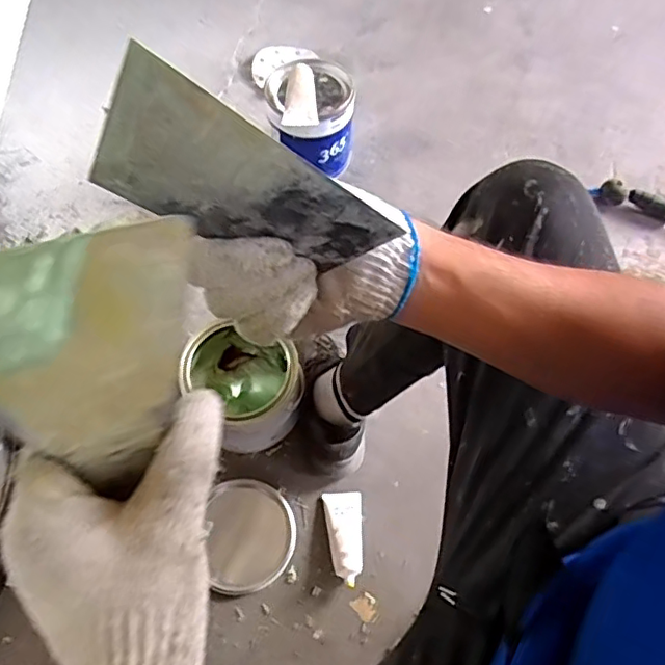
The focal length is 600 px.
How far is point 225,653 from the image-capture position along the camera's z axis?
29.96 inches

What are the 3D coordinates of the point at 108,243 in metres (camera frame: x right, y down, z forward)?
(-0.076, -0.030, 0.202)

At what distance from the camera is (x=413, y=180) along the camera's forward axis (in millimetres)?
1138

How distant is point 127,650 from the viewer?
224 mm

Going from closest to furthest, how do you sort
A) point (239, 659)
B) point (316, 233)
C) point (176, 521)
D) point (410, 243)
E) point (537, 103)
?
point (176, 521) → point (316, 233) → point (410, 243) → point (239, 659) → point (537, 103)

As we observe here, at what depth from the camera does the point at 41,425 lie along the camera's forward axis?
237mm

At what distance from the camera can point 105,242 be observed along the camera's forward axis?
0.202 m

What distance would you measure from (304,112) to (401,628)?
770mm

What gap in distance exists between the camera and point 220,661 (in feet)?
2.481

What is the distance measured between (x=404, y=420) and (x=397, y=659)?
49.8cm

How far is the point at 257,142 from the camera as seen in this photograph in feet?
0.750

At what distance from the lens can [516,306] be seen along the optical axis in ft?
1.160

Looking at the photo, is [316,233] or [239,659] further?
[239,659]

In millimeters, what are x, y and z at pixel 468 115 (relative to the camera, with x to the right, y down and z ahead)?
(270, -432, 1193)

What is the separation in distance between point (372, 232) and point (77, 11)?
1.453 m

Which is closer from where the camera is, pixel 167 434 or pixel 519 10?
pixel 167 434

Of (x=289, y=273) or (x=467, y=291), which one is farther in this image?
(x=467, y=291)

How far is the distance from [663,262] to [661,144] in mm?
292

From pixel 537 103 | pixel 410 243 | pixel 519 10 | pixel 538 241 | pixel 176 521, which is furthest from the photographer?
pixel 519 10

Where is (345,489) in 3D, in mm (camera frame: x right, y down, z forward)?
(19, 224, 853)

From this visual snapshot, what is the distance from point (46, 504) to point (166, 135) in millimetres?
152

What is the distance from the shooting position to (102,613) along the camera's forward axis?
0.747ft

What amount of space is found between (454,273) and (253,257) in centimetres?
12.7
